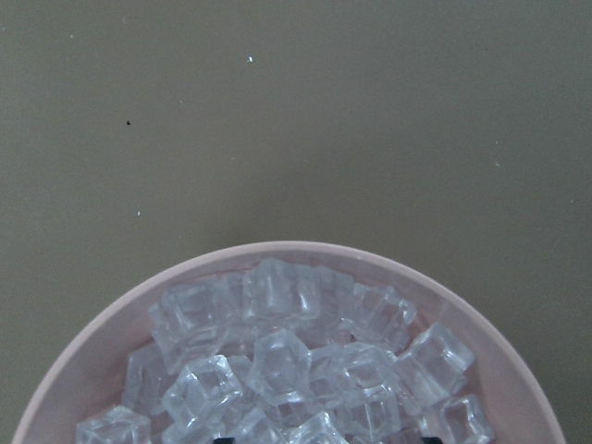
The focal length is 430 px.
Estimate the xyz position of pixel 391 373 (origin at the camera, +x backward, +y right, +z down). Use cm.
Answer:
(-17.4, 3.8, 6.0)

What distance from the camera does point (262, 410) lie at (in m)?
0.171

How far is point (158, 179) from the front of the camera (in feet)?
0.811

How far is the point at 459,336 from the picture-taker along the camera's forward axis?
177mm

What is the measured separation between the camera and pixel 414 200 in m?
0.249

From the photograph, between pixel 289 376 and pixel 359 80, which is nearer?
pixel 289 376

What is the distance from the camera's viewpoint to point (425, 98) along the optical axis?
25.4 centimetres

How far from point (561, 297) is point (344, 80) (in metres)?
0.178

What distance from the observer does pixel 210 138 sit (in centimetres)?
25.0

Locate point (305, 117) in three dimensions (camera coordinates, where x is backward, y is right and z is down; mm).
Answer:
(-252, 5, -62)

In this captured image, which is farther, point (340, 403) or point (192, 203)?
point (192, 203)

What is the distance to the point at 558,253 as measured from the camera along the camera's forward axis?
0.813 ft

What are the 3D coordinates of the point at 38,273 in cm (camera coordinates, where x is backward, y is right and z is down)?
(-24.2, -14.5, 2.7)

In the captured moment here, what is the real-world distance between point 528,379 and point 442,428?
91 millimetres

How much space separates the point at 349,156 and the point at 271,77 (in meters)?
0.066

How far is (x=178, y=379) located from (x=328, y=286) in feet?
0.237

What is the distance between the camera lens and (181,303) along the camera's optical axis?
6.19 inches

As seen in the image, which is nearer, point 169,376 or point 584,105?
point 169,376

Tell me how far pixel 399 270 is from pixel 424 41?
138mm

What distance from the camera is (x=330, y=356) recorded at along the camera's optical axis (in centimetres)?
17.4

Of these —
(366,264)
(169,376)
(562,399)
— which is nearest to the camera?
(366,264)

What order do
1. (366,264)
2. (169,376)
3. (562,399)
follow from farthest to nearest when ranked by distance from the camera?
(562,399), (169,376), (366,264)

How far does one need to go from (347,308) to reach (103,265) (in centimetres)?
15.0
